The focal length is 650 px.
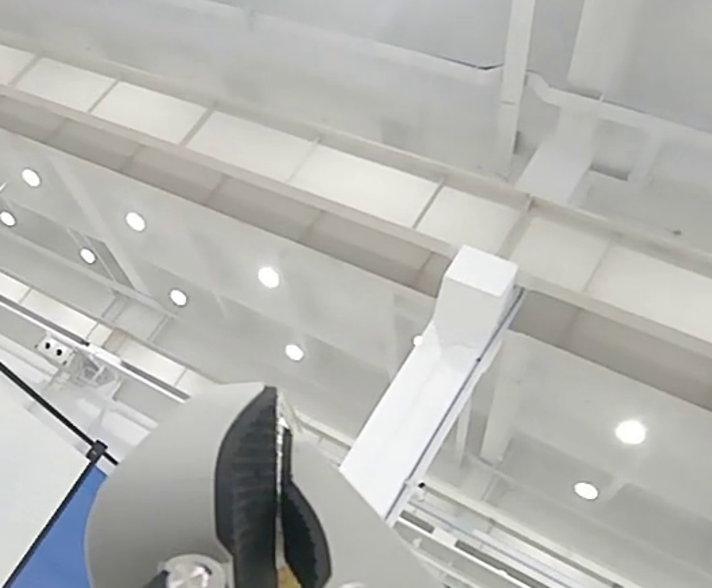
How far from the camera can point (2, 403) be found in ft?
9.05

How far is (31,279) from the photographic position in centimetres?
773.4

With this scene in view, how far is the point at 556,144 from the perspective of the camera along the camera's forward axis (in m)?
4.17

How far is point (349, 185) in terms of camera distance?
486.6 cm

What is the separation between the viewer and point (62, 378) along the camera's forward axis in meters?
7.22

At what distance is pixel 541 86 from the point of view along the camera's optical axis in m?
3.93

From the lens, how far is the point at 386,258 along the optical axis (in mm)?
5334

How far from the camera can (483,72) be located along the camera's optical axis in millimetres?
4137

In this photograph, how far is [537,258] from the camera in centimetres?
426.0

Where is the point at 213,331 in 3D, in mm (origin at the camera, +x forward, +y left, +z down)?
(7487, 1646, 411)
